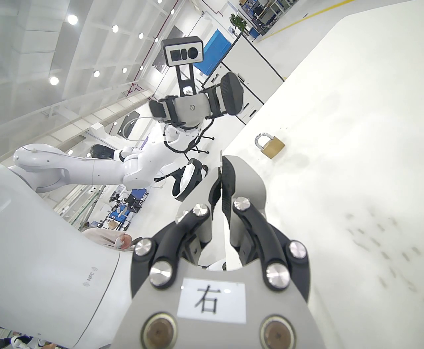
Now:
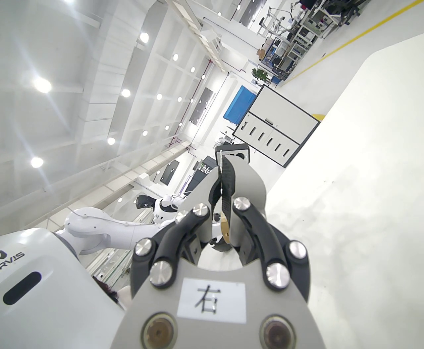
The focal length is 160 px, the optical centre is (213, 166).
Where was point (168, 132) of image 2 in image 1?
[126, 76]
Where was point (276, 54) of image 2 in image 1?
[258, 2]
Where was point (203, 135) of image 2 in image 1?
[168, 86]
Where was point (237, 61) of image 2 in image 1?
[214, 1]
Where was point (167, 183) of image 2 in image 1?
[126, 137]
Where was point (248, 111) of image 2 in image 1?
[221, 61]
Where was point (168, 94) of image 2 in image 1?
[127, 27]
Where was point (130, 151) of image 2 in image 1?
[79, 95]
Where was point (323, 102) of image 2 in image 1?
[294, 66]
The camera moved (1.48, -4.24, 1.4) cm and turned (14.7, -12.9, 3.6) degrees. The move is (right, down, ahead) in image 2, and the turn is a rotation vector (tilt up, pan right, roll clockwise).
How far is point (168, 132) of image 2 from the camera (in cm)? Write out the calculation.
In image 1: (126, 76)
Lens distortion: too large to triangulate
Estimated depth ~ 618.3 cm
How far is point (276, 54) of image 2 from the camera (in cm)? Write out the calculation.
In image 1: (258, 2)
Lens distortion: too large to triangulate
Estimated depth ~ 504.0 cm
